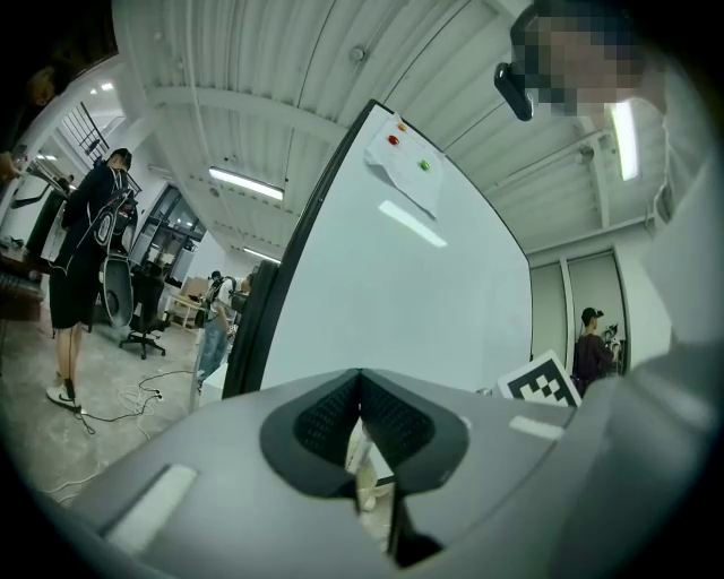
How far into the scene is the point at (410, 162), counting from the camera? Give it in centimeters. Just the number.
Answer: 33.5
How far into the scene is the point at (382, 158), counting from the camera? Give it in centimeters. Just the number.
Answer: 29.1
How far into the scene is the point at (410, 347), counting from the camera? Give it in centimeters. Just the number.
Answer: 26.7
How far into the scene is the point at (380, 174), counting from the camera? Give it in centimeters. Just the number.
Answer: 28.5
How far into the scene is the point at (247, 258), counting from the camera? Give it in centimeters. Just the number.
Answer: 470.2
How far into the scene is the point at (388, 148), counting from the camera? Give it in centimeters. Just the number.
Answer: 30.8
